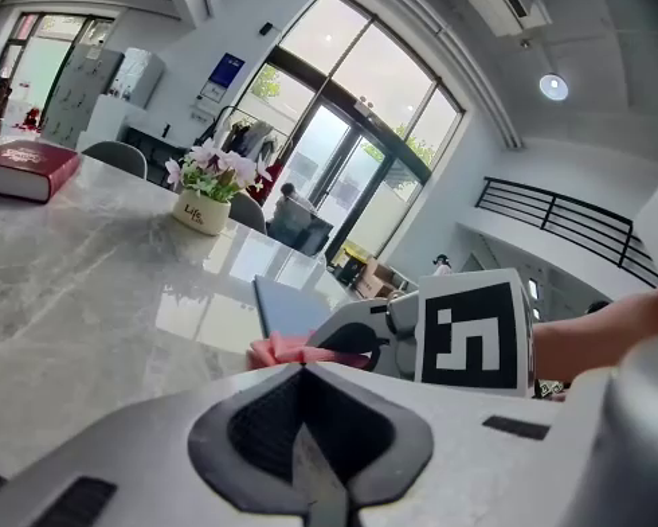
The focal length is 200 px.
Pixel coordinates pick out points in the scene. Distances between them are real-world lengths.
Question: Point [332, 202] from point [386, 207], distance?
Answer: 1.1 m

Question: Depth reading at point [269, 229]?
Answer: 2.4 m

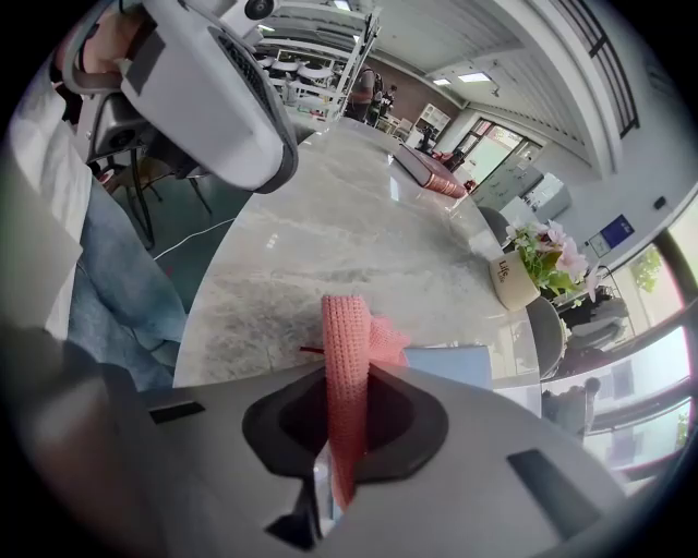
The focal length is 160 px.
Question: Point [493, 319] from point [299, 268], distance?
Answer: 0.3 m

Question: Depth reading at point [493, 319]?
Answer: 0.2 m

